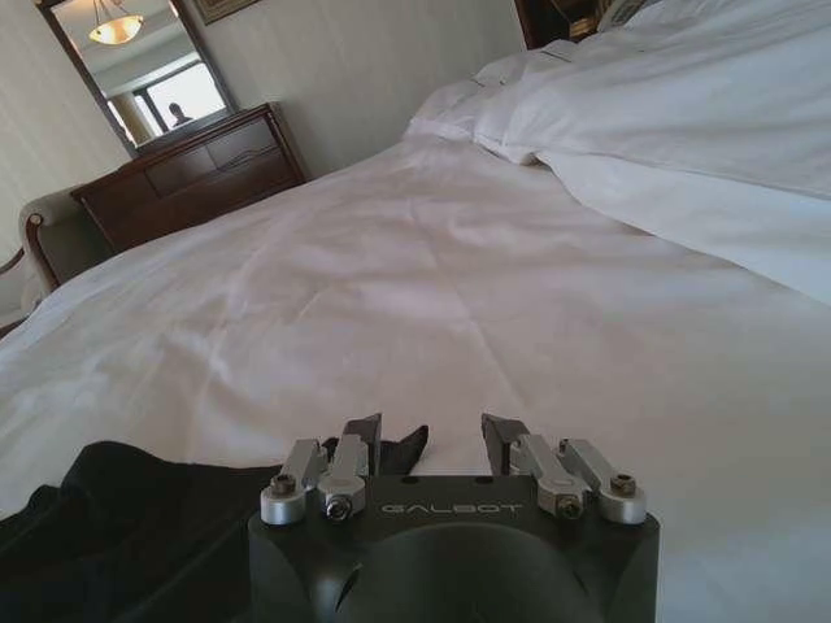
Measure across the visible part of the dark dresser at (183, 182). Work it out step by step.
True span ≈ 115.3 cm
Edges: (93, 219), (288, 141)
Span in the image = sqrt((288 - 93)^2 + (219 - 141)^2) = 210 px
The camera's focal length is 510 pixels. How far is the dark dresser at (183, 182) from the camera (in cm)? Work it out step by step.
Depth = focal length * true span / span in the image = 510 * 115.3 / 210 = 280.0 cm
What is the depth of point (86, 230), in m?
2.895
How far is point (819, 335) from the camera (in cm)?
22.5
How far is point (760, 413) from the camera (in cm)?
20.4
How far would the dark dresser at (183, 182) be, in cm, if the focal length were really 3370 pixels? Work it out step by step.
Depth = focal length * true span / span in the image = 3370 * 115.3 / 210 = 1850.3 cm
